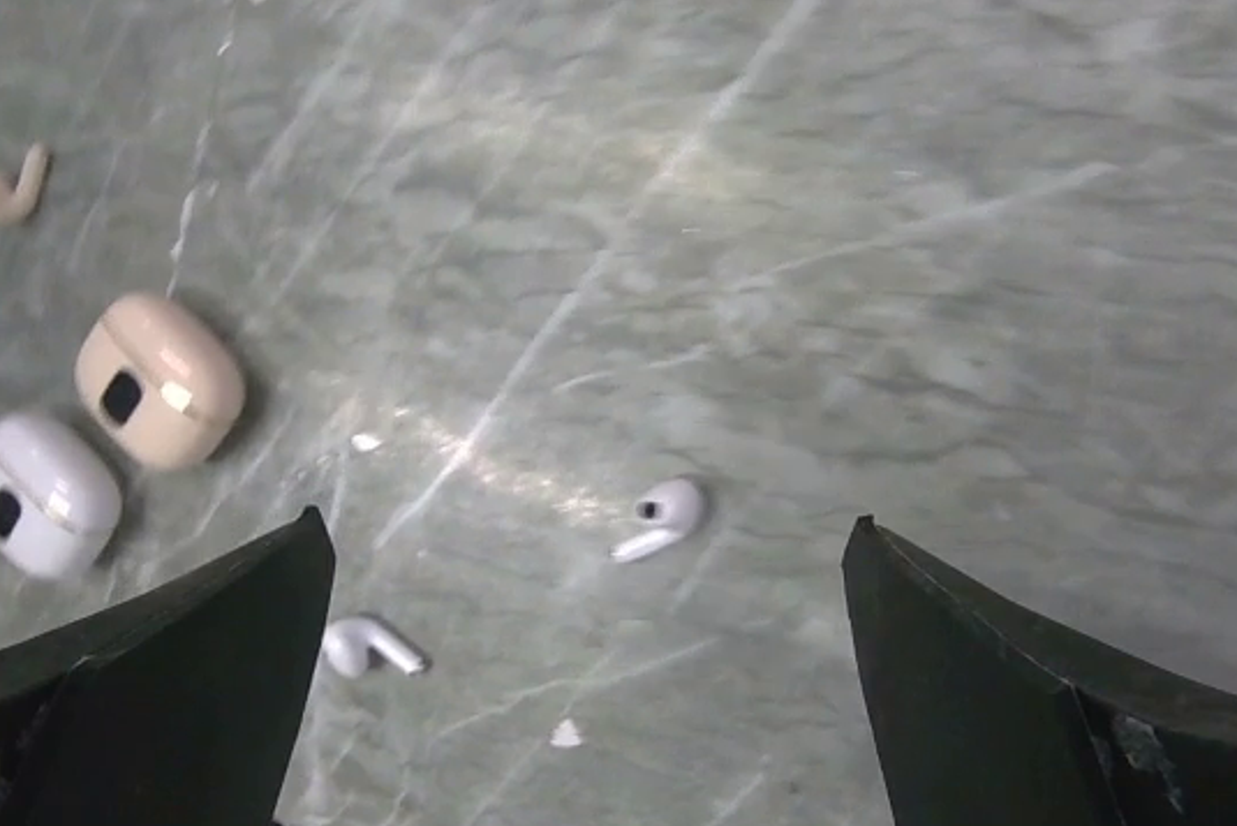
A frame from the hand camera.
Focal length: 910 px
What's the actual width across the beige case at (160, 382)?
5.3 cm

